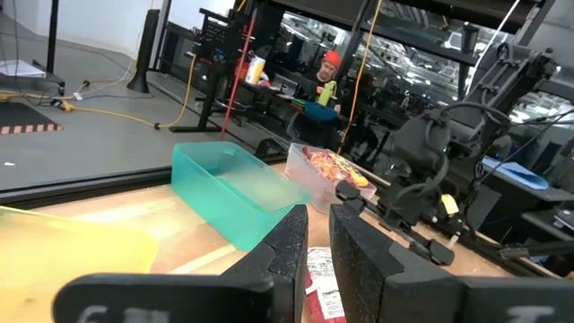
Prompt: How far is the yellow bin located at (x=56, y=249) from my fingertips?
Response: 227 millimetres

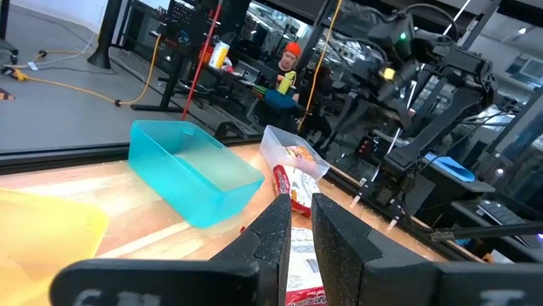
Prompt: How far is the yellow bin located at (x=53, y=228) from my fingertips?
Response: 215 millimetres

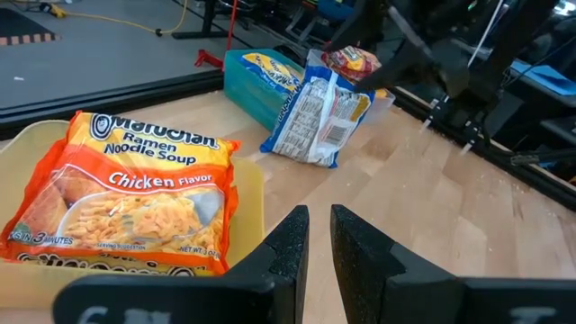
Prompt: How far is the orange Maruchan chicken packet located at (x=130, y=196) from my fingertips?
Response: 144 millimetres

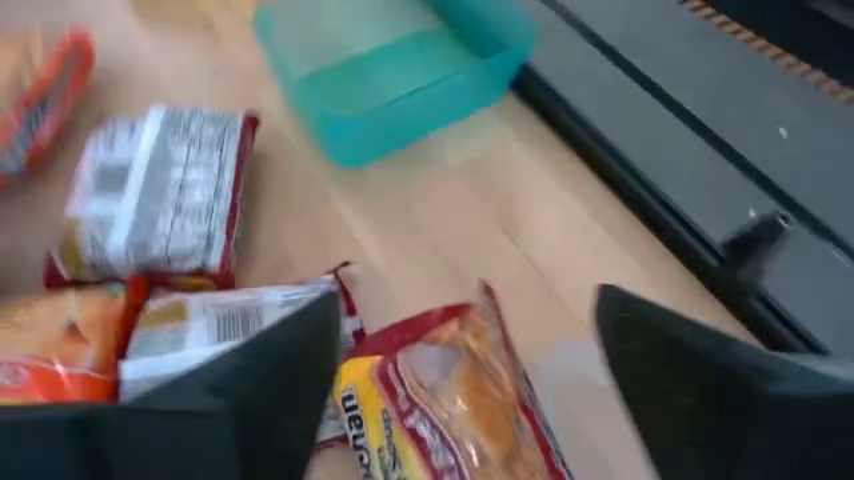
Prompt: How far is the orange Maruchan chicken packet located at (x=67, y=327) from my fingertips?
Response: 241 millimetres

